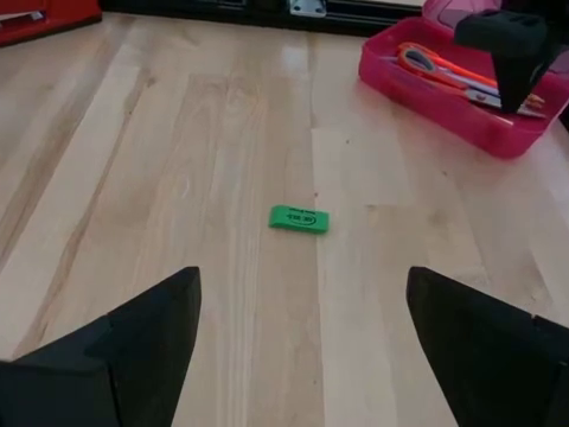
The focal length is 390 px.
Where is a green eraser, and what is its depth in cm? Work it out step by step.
Location: (292, 218)
Opposite edges: (271, 215), (327, 223)
Span in pixels = sqrt((327 - 271)**2 + (223 - 215)**2) = 57 px
Actual span ~ 4.8 cm
Distance from the camera = focal length * actual span / span in pixels = 390 * 4.8 / 57 = 32.8 cm
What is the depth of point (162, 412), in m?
0.080
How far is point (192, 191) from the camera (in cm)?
33.9
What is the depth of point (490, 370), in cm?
7.3
